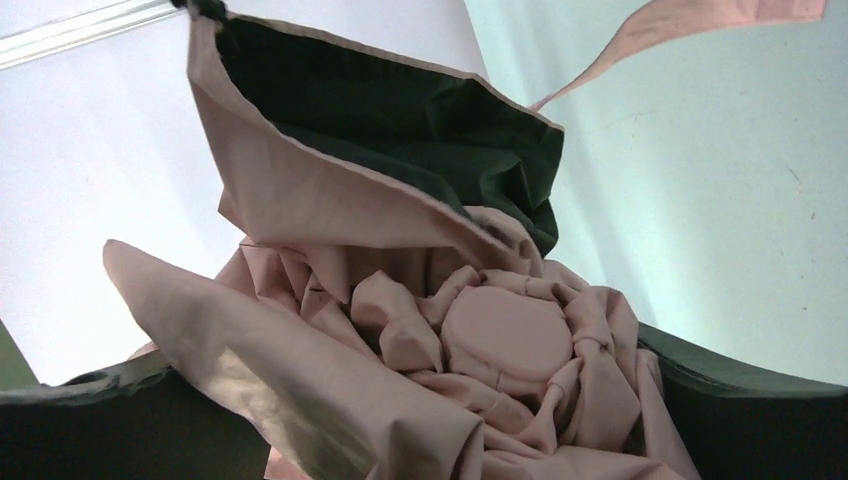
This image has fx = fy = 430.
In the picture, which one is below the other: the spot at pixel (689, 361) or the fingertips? the spot at pixel (689, 361)
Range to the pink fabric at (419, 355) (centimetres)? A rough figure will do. 8 centimetres
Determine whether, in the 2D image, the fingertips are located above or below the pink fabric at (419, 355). above
